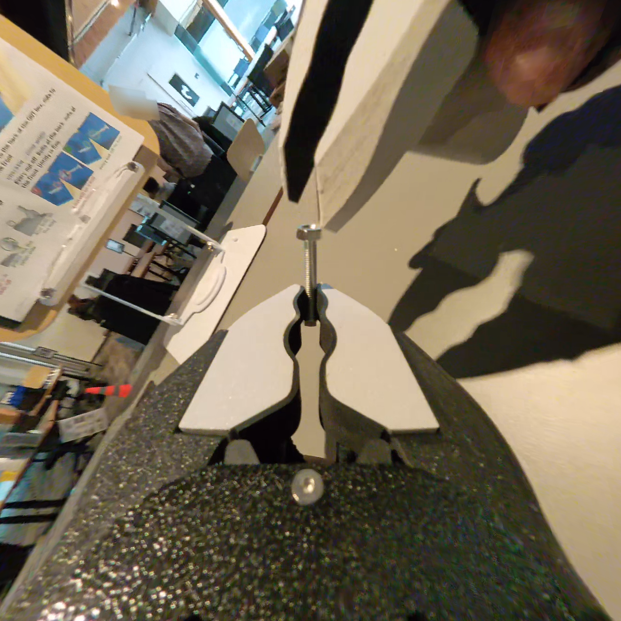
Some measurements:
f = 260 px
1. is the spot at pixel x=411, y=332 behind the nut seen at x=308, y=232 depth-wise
Yes.
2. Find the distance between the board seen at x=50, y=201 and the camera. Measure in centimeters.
32 cm.
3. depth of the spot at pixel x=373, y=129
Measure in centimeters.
6 cm.
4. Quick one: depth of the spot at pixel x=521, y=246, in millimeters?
141 mm.
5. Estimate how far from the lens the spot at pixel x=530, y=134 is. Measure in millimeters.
166 mm.
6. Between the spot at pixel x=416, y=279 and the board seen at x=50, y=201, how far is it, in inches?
17 in.
